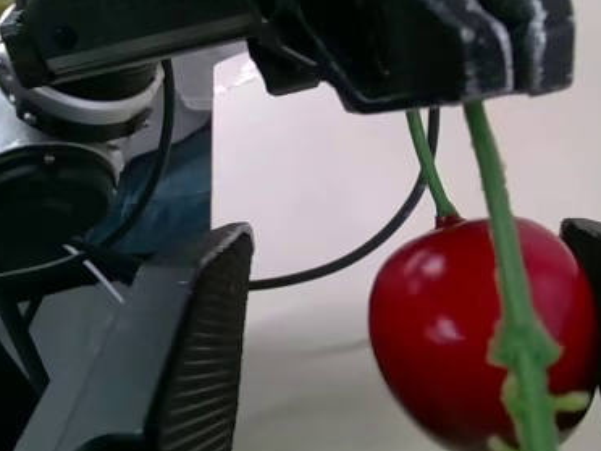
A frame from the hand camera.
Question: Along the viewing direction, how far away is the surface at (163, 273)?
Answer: 3.1 inches

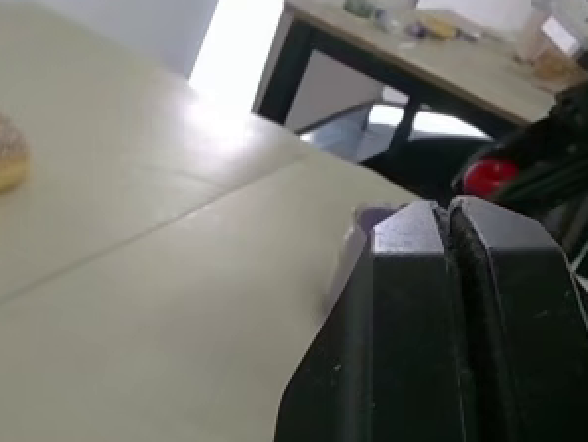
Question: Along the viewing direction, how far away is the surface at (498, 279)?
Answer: 2.8 inches

